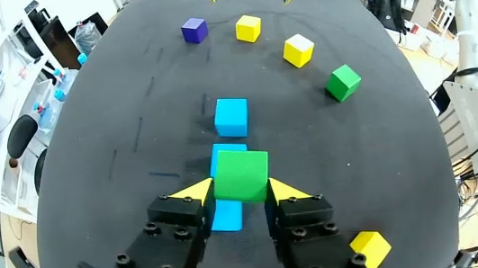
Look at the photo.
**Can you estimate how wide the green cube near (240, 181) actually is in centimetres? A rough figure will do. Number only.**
3

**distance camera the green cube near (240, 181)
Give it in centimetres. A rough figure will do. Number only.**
10

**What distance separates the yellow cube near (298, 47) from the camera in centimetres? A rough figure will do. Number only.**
23

